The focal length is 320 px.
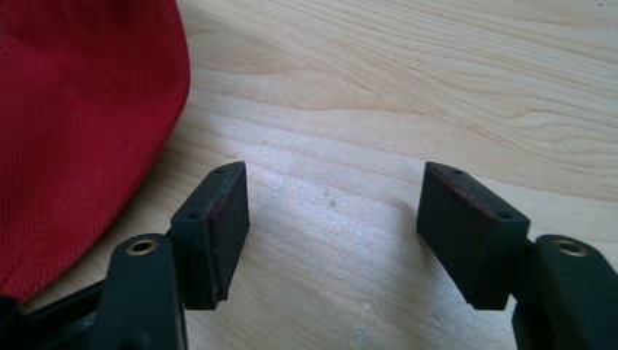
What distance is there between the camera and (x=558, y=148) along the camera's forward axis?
5.01 inches

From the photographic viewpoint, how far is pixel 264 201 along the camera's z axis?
11.6 centimetres

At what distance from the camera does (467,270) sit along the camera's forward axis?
7.3cm

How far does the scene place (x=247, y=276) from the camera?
0.104m

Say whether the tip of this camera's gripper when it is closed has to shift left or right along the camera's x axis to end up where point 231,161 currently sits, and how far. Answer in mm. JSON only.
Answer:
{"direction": "left", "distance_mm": 39}

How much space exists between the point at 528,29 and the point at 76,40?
8.47 inches

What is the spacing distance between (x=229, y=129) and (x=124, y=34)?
0.191 ft

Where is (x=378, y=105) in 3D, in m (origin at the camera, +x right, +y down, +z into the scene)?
(0.030, -0.030, 0.137)

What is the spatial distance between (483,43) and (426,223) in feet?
0.361

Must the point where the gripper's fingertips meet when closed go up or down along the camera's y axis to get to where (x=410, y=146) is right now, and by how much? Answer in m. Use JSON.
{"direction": "up", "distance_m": 0.018}

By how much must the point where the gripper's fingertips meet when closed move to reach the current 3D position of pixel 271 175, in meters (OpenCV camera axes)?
(-0.023, -0.006, 0.009)

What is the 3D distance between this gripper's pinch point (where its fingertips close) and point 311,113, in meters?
0.040

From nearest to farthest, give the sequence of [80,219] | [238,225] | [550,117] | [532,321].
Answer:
[532,321], [238,225], [80,219], [550,117]

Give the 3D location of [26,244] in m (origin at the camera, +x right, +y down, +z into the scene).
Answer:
(-0.096, 0.024, 0.108)

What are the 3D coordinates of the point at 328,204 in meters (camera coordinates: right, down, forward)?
(0.007, 0.011, 0.116)

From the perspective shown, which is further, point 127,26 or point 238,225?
point 127,26

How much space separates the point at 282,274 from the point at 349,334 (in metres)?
0.028

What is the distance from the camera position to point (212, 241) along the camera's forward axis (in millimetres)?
67

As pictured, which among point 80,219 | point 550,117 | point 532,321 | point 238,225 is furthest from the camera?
point 550,117

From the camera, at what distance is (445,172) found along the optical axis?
0.086 m

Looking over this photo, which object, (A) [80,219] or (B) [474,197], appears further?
(A) [80,219]

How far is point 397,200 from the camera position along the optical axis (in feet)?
0.383

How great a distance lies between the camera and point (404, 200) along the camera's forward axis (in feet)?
0.383

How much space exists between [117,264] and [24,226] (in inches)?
3.23

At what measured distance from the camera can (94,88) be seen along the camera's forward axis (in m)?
0.135

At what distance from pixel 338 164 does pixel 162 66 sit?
80 millimetres

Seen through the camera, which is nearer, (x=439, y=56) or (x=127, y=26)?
(x=127, y=26)
